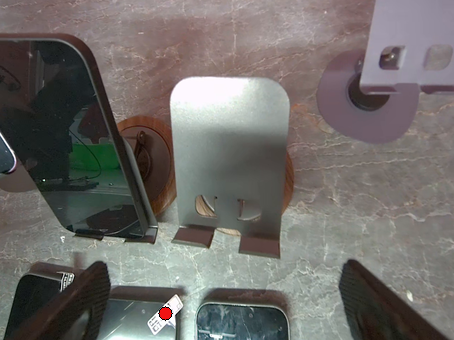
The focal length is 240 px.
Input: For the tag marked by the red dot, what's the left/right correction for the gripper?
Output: 4.2 cm to the left
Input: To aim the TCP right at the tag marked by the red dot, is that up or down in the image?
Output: down
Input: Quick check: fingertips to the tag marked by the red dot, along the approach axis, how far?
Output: 5.0 cm
